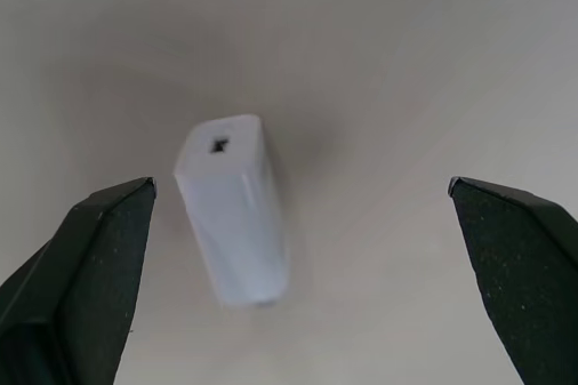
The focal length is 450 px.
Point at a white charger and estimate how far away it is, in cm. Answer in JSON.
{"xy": [232, 224], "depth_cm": 11.1}
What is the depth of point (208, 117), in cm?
13.4
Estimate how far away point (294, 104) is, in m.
0.133
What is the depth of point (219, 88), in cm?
13.1
